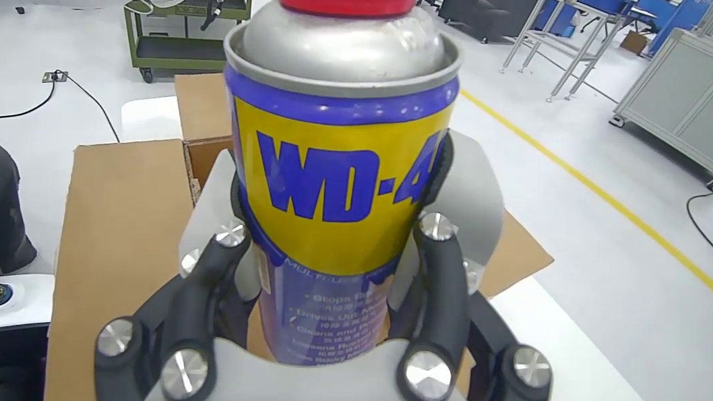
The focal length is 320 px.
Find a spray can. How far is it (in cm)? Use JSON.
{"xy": [342, 77], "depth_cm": 6.9}
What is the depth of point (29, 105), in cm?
147.4
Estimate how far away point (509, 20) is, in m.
3.634
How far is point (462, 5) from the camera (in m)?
3.817
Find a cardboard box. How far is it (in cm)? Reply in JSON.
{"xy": [129, 209], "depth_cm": 32.2}
